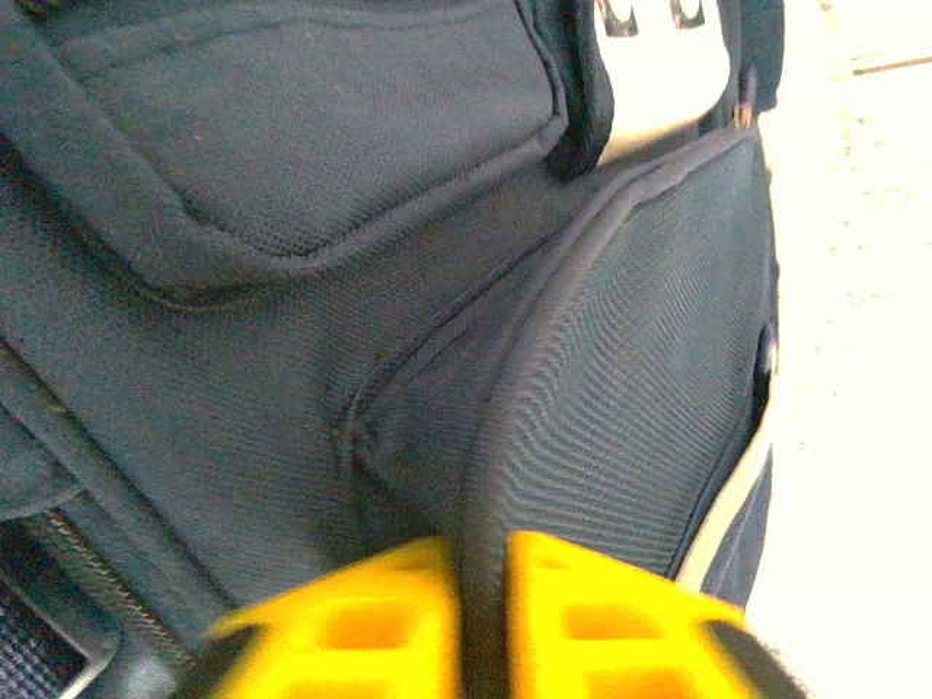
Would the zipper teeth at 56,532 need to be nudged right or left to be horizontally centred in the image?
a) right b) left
a
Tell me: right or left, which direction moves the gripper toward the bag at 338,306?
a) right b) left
b
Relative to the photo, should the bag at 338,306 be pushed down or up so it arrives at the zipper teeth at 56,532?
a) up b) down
b
